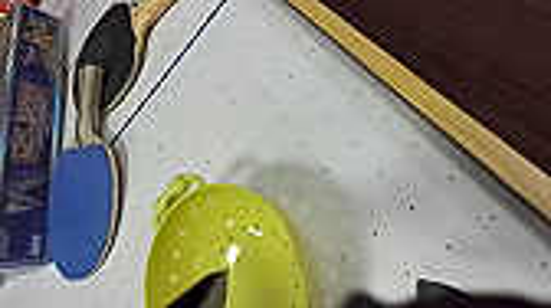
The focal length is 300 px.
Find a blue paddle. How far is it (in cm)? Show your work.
Pixel: (83, 211)
Opposite edges: (81, 67), (81, 276)
Size in pixels = 276 − 67 = 209 px
Actual size ≈ 24.5 cm
Depth = focal length × actual size ÷ size in pixels = 300 × 24.5 ÷ 209 = 35.2 cm
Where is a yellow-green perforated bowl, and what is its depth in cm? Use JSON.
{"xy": [224, 231], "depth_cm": 21.3}
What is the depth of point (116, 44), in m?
0.372
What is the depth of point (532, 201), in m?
0.126
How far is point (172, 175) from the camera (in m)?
0.281
